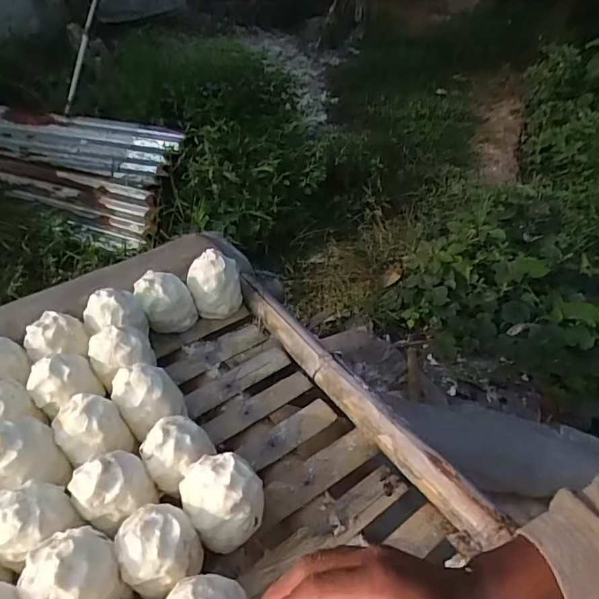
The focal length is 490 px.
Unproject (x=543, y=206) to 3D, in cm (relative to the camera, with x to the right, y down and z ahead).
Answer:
(118.1, -44.8, 236.1)

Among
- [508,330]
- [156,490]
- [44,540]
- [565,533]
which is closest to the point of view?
[565,533]

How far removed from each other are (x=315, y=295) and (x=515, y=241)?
2.757 ft

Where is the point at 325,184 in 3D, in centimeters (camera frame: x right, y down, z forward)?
(12.6, -56.3, 238.0)

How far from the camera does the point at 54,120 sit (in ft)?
8.337

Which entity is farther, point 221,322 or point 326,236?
point 326,236

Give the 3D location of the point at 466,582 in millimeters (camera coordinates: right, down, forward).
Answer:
(115, 196, 338)

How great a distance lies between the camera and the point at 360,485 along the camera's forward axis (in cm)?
63.9

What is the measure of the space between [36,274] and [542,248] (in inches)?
77.38

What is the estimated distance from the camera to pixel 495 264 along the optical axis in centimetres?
177.0

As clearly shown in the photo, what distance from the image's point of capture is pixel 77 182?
7.084ft

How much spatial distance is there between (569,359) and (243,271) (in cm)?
116.9

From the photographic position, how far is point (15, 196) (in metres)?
2.273

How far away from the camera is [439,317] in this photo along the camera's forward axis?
1760 millimetres

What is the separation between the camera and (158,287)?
0.755 meters

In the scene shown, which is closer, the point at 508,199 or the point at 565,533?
the point at 565,533

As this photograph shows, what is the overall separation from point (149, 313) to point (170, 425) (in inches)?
9.17

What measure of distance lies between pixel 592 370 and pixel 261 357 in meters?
1.235

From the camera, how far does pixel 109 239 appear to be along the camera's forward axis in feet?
7.136

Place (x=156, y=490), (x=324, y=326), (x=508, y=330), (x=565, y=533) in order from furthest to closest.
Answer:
(x=324, y=326)
(x=508, y=330)
(x=156, y=490)
(x=565, y=533)

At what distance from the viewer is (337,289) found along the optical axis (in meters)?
2.080

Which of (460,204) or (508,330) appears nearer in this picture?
(508,330)

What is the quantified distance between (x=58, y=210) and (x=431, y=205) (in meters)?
1.821
